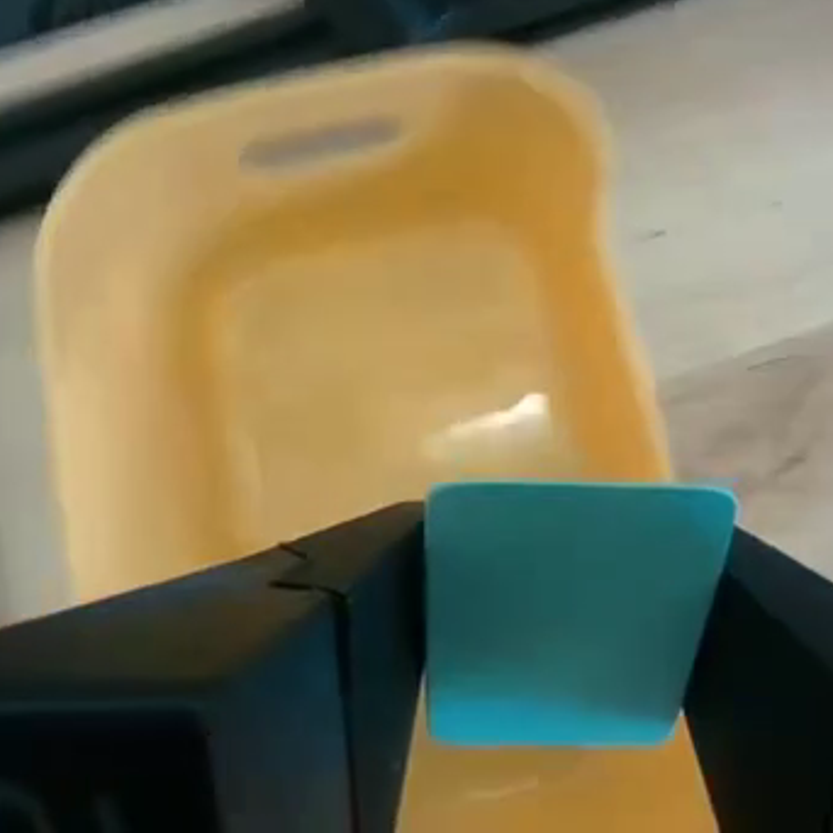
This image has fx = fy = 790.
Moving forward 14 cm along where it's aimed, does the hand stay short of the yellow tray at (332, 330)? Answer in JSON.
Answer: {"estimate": false}
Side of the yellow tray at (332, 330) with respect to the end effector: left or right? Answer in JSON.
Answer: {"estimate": "left"}
